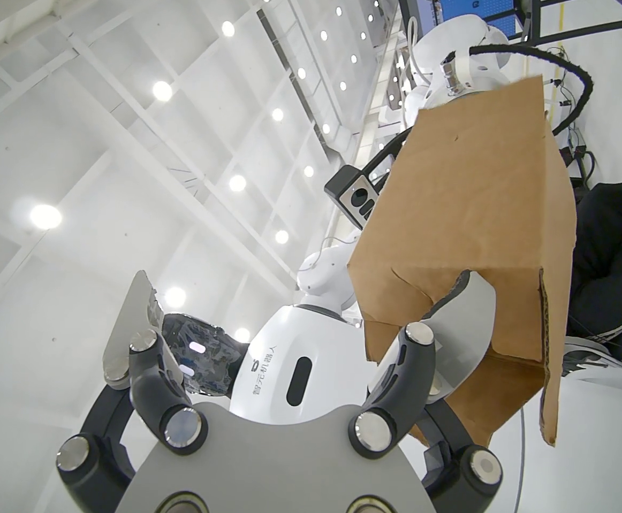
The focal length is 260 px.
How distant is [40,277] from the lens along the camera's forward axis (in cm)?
241.0

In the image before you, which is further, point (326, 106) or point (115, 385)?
point (326, 106)

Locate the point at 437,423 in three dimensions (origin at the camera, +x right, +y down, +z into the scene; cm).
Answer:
(3.9, 5.3, 8.2)

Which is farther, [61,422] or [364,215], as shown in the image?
[61,422]

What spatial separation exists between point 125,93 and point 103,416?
158.96 inches

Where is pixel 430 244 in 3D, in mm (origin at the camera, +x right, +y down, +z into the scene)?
(56, -5, 129)

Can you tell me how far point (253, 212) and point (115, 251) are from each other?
1979 millimetres

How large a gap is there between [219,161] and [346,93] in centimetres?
355.3

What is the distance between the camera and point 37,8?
6.450 ft

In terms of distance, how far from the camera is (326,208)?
5.43m

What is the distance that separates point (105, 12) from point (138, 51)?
52.9 cm

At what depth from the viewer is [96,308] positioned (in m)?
2.79

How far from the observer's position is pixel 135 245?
302.7 cm

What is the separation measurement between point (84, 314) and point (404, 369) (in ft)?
12.62

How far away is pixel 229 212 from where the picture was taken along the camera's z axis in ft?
12.57

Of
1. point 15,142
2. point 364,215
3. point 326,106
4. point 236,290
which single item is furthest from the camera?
point 326,106

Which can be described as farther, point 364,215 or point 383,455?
point 364,215

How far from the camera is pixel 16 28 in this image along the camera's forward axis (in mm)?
1929

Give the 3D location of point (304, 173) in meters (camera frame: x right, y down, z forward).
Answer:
(-0.223, -1.558, 4.937)

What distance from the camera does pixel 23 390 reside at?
2.33m

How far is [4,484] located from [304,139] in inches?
249.49

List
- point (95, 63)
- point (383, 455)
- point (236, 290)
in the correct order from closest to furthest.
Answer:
point (383, 455)
point (95, 63)
point (236, 290)

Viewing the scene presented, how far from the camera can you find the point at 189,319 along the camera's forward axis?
54.4cm
